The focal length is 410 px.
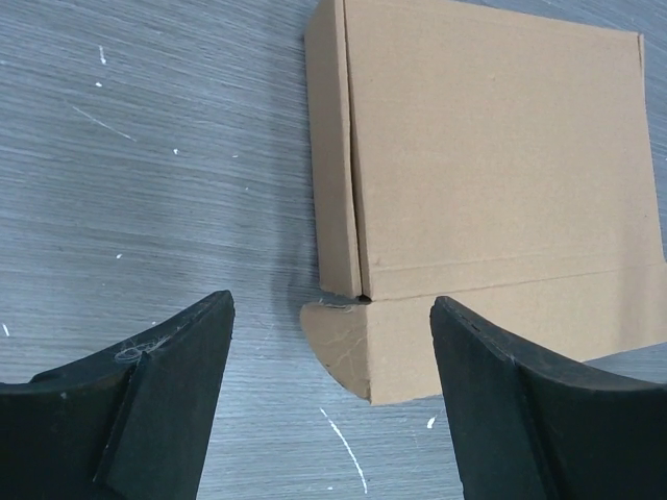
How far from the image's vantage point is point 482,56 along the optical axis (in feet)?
0.839

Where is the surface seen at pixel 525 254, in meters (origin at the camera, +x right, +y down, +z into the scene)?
(0.122, 0.002, 0.259)

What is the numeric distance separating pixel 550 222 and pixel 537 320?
6.5 centimetres

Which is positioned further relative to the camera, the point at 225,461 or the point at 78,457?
the point at 225,461

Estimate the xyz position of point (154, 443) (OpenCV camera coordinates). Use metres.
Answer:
(-0.038, 0.041, 0.087)

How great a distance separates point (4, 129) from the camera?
0.223 metres

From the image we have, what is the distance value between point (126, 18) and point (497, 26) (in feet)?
0.761

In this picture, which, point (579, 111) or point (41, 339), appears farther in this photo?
point (579, 111)

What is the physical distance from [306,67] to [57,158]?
0.164m

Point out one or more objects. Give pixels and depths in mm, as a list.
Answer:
- box (490, 188): 252 mm

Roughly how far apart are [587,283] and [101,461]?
0.979 ft

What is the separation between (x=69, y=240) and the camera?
23.4cm

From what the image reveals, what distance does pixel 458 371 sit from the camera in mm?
116

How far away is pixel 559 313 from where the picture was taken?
0.267m

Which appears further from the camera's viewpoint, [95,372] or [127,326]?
[127,326]

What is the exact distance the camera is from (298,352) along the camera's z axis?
285mm

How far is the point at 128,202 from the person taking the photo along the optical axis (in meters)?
0.245

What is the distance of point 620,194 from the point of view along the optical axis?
29.4cm
